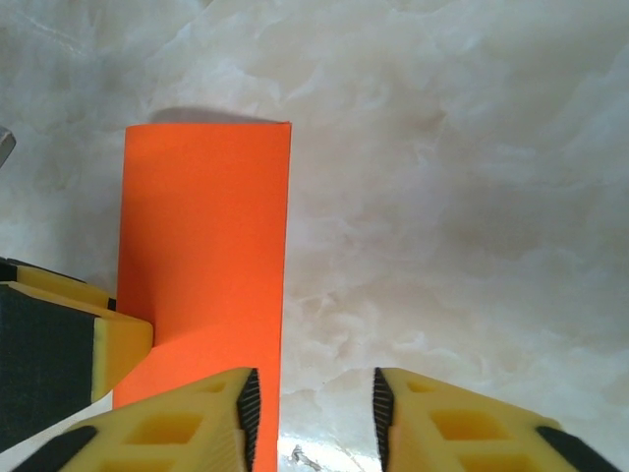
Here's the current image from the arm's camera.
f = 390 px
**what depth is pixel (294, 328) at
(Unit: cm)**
Roughly 17.6 cm.

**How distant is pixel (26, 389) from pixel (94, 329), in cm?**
Roughly 2.9 cm.

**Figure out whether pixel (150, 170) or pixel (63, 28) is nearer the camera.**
Pixel (150, 170).

